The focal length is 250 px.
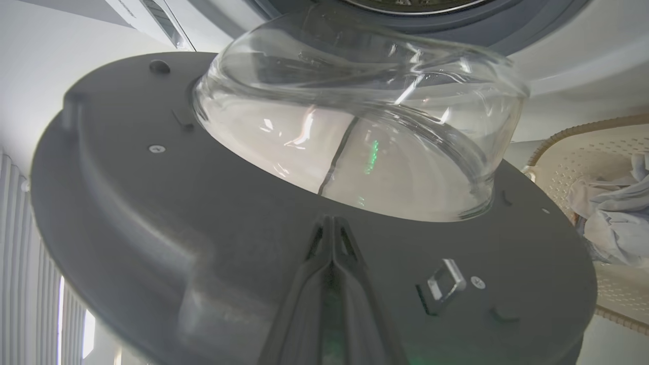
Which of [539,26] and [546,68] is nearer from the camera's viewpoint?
[539,26]

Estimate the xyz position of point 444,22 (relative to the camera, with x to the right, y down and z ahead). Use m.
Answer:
(0.165, -0.218, 0.329)

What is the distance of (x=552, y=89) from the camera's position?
0.317 meters

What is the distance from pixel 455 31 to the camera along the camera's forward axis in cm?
31.4

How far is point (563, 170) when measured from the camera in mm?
378

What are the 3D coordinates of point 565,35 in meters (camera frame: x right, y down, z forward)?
(0.243, -0.148, 0.234)

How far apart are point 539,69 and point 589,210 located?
25.2 cm

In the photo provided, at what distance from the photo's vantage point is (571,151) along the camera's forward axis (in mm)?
367

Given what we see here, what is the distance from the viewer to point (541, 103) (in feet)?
1.180

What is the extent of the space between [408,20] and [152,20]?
0.367 meters

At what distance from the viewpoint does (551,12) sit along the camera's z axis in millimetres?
210

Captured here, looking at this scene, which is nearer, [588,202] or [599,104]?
[599,104]

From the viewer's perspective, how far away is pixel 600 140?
0.347m

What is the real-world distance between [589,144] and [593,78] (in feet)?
0.465

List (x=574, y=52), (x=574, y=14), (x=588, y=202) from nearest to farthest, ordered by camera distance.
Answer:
(x=574, y=14), (x=574, y=52), (x=588, y=202)

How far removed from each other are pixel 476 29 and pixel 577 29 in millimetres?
98

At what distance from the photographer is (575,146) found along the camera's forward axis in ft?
1.189
